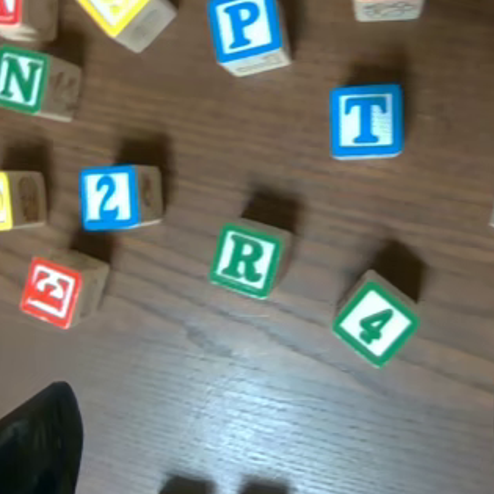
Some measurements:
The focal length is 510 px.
1. If someone meant to list the green block located at (19, 65) and the green-edged cube located at (378, 312) from left to right but mistakenly went right to left, which would they name first, the green-edged cube located at (378, 312) or the green block located at (19, 65)?
The green-edged cube
2. If the image were rotated 180 degrees in its own plane, which side of the green-edged cube located at (378, 312) would the green block located at (19, 65) be on, left or right?
Right
